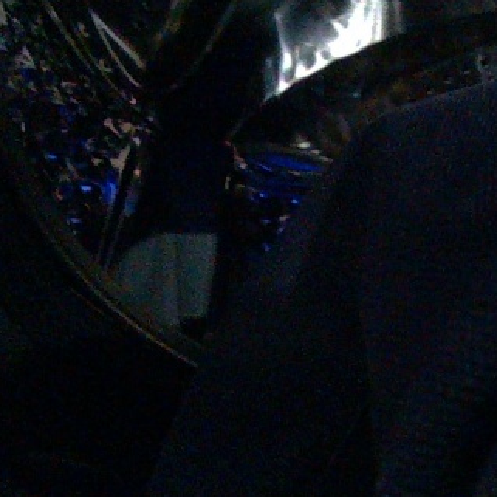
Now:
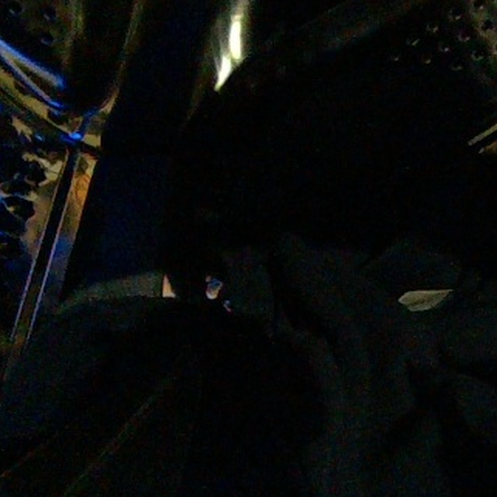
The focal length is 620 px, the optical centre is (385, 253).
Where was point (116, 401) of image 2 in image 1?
on the gripper
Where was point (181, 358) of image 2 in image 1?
on the gripper
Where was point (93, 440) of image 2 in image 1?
on the gripper
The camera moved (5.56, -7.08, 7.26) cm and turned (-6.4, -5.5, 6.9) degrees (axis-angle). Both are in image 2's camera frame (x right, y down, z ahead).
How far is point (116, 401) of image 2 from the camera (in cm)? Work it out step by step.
In image 1: it moves with the camera, so can't triangulate
Depth ≈ 8.1 cm
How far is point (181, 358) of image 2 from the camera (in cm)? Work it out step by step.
In image 1: it moves with the camera, so can't triangulate
Depth ≈ 9.3 cm
